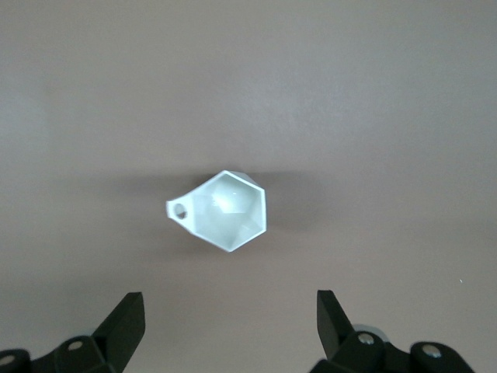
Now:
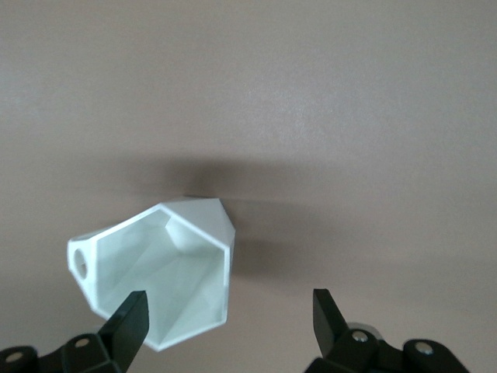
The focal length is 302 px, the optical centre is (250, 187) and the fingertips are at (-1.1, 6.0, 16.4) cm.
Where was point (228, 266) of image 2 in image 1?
[264, 200]
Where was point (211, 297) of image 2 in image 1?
[256, 218]
